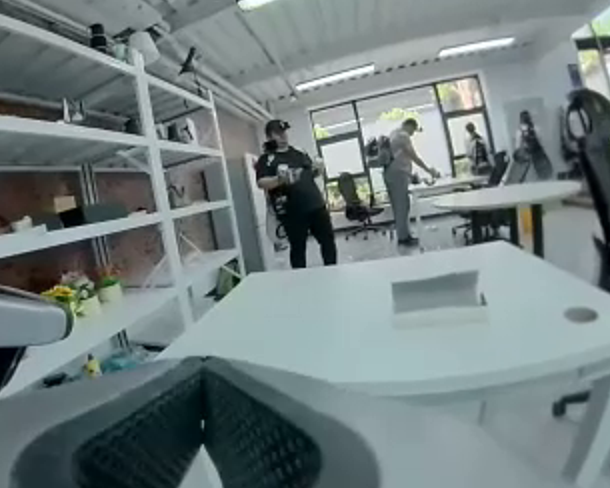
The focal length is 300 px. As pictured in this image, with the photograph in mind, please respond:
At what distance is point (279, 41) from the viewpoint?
334.2cm

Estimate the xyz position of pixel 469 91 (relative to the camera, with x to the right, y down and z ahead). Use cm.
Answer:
(309.8, -260.6, 511.9)

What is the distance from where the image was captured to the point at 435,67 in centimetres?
506.5

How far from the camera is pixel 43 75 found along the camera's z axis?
0.992 m

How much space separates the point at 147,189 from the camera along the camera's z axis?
7.592 feet

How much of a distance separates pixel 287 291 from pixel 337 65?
464.7 centimetres

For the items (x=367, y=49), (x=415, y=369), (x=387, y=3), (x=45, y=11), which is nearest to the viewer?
(x=415, y=369)

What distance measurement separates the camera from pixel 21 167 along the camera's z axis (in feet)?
3.654

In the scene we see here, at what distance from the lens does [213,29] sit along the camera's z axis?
268.9 centimetres

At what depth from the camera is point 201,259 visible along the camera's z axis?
2.254 meters

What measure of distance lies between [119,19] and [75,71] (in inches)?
37.84

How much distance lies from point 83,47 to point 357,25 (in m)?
3.433

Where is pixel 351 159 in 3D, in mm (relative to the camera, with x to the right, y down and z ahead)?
(911, -1584, 5793)

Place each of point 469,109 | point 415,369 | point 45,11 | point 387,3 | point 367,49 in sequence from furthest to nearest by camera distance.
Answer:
point 469,109, point 367,49, point 387,3, point 45,11, point 415,369

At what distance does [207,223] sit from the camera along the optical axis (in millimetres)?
3400

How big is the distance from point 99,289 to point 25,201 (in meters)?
0.673

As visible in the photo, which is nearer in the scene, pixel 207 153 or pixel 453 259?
pixel 453 259

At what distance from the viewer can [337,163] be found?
583.5 cm

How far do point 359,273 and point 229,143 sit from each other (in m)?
4.105

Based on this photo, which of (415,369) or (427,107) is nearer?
(415,369)

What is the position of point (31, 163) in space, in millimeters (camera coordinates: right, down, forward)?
(-1438, -427, 1138)

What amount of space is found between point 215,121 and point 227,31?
136.3cm

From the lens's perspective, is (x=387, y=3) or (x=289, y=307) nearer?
(x=289, y=307)
